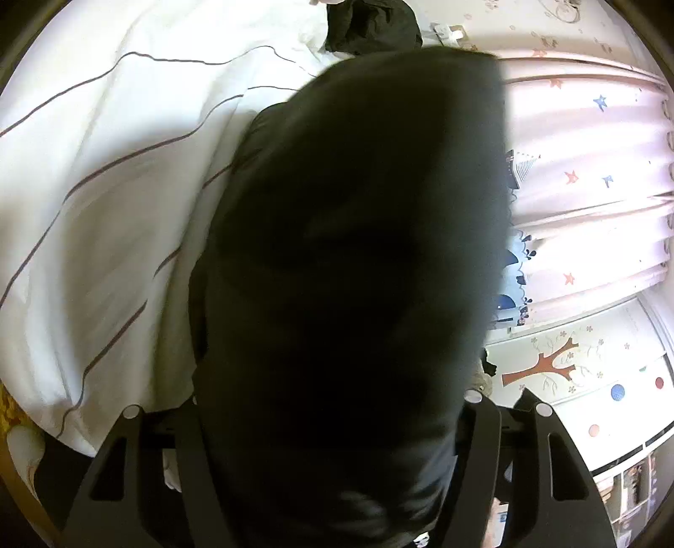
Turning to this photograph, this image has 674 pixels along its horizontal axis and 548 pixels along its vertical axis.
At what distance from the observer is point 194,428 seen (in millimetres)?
62

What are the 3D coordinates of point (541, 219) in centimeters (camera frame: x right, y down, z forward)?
(112.6, -34.5, 107.5)

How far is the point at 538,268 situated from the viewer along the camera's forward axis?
3.854 feet

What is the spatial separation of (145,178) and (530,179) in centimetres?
146.7

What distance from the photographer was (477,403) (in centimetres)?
7.2

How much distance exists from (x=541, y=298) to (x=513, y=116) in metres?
1.15

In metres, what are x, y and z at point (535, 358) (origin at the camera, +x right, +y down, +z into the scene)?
(1.456, 0.556, 1.439)

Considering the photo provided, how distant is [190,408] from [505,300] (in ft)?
5.82

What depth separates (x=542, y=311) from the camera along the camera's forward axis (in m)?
1.39

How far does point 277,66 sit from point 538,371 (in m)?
2.08

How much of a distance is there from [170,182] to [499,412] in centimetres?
16.8

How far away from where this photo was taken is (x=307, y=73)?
304 mm

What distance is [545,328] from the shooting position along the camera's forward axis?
1512mm

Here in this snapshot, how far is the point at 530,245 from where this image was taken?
3.544ft

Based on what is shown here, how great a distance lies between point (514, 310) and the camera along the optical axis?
57.49 inches

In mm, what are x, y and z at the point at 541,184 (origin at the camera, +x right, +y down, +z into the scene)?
(1062, -507, 965)

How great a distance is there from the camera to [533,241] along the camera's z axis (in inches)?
41.80

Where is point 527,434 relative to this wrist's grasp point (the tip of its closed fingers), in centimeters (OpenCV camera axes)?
(6.0, 1.3, -7.6)

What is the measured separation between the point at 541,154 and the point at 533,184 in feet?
0.56
